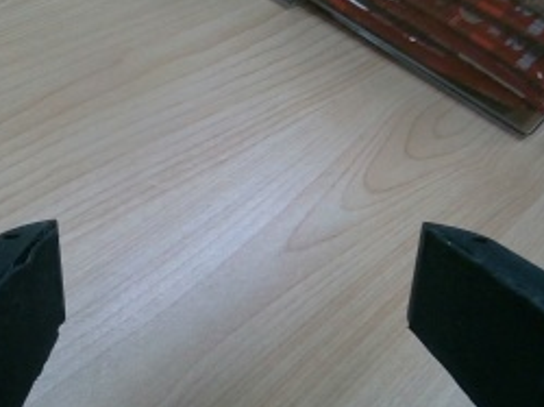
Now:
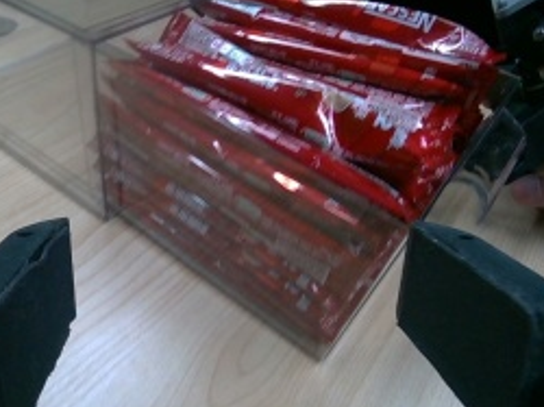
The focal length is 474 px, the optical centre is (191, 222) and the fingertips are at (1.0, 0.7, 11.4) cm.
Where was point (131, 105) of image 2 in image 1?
out of view
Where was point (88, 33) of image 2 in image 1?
out of view
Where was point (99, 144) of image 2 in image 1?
out of view
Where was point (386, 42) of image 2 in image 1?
out of view
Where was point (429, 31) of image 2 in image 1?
out of view
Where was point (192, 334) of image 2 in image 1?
[384, 101]
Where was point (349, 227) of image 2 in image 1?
out of view
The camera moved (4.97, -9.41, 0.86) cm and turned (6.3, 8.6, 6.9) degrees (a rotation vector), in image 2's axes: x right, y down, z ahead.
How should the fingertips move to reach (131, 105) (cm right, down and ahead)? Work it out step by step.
In image 1: out of view, so can't triangulate
Depth: about 21.9 cm
Right of the camera = (x - centre x) * depth / focal length = (131 - 191) * 21.9 / 474 = -2.8 cm
Down from the camera = (y - centre y) * depth / focal length = (105 - 222) * 21.9 / 474 = -5.4 cm
From the fingertips = (right, down, depth) - fingertips = (-2.8, -5.4, 21.9) - (1.0, 0.7, 11.4) = (-3.8, -6.1, 10.5) cm
Between the fingers? no
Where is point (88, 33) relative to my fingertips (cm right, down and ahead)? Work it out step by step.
In image 1: out of view, so can't triangulate
Depth: about 20.0 cm
Right of the camera = (x - centre x) * depth / focal length = (88 - 191) * 20.0 / 474 = -4.3 cm
Down from the camera = (y - centre y) * depth / focal length = (33 - 222) * 20.0 / 474 = -8.0 cm
From the fingertips = (right, down, depth) - fingertips = (-4.3, -8.0, 20.0) - (1.0, 0.7, 11.4) = (-5.3, -8.7, 8.6) cm
Between the fingers? no
